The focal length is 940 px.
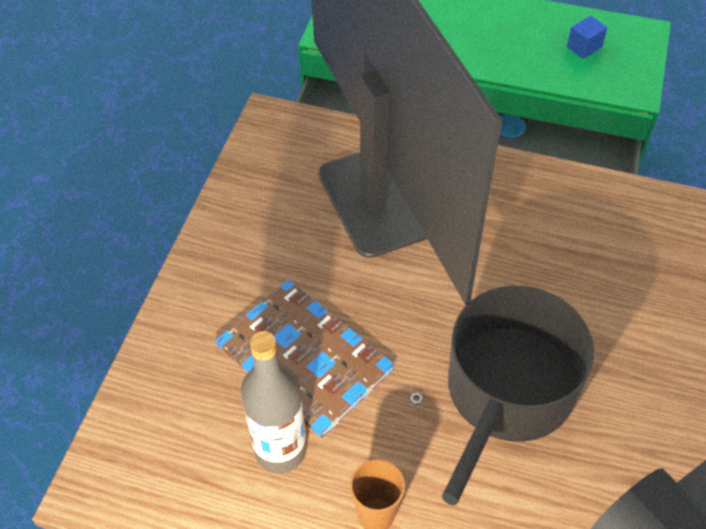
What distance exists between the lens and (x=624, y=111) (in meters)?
2.160

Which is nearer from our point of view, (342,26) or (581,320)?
(581,320)

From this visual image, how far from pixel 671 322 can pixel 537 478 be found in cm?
35.3

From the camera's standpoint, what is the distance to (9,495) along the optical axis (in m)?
2.074

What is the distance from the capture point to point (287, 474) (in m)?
1.338

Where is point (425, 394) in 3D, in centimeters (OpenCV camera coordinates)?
(10.9, 19.5, 141.1)

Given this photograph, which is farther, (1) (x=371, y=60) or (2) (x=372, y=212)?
(2) (x=372, y=212)

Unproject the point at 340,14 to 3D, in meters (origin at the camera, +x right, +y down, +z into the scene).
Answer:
(-0.020, -0.400, 1.503)

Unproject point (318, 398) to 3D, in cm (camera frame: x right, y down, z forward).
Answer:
(-5.2, 19.8, 139.3)

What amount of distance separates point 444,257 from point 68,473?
2.056ft

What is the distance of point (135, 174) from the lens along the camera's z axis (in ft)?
8.584

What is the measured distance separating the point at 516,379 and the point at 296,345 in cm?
33.9

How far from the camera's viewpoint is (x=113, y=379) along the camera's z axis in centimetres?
142.9

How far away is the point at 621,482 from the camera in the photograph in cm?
132.8

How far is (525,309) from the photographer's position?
4.682ft

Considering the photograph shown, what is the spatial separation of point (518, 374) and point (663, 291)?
0.292 meters

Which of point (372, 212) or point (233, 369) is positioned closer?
point (233, 369)

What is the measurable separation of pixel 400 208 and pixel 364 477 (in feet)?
1.710

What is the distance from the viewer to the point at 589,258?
155.5cm

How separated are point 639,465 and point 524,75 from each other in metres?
1.142

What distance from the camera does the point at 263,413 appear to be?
3.898ft
